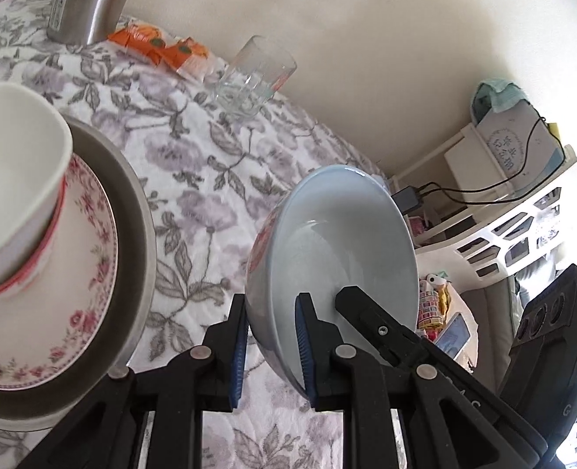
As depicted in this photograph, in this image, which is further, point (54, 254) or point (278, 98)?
point (278, 98)

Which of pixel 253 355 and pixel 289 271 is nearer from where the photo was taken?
pixel 289 271

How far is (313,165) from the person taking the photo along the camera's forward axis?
0.454 m

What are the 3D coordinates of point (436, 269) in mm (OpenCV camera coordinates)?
(366, 86, 588)

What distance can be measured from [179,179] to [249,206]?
92 millimetres

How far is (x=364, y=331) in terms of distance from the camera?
0.142 m

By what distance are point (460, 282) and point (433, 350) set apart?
2.451 feet

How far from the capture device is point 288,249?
0.494 feet

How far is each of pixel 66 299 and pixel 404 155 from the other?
75.5cm

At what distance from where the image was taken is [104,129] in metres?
0.230

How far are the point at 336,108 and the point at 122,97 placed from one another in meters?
0.459

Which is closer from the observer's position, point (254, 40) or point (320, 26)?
point (254, 40)

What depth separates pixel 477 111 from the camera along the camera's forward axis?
487mm

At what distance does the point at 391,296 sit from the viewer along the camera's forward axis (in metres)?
0.165

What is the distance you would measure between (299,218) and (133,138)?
22.6 centimetres

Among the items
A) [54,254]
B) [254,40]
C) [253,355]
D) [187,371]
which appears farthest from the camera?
[254,40]

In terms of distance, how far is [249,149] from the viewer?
14.51 inches

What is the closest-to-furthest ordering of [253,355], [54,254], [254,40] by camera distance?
[54,254]
[253,355]
[254,40]

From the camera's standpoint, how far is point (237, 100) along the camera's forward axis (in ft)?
1.133

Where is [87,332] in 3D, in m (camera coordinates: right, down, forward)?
(-0.119, 0.059, 0.120)

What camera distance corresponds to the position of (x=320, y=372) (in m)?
0.076

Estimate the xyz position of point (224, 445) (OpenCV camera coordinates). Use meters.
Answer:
(-0.054, 0.192, 0.184)

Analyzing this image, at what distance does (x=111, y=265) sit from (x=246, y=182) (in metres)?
0.218
